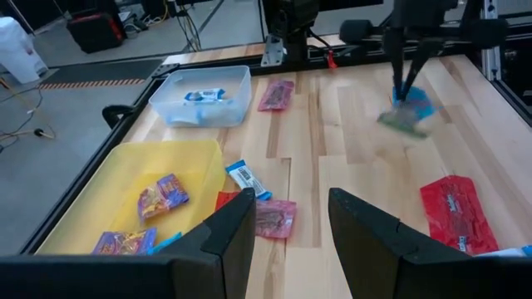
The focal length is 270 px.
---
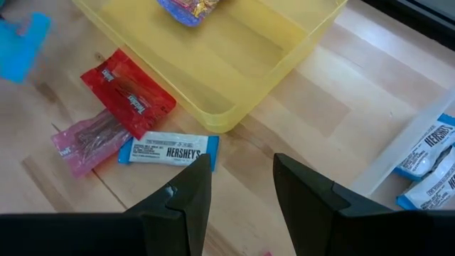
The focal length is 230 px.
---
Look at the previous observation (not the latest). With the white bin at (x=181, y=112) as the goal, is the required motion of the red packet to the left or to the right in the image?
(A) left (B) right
(A)

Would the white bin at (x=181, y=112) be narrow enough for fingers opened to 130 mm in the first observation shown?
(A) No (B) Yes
(A)

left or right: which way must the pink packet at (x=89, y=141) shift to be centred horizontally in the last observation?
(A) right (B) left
(A)

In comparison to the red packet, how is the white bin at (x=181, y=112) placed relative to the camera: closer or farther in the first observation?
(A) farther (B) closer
(A)

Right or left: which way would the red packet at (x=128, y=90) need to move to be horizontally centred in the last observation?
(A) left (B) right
(B)

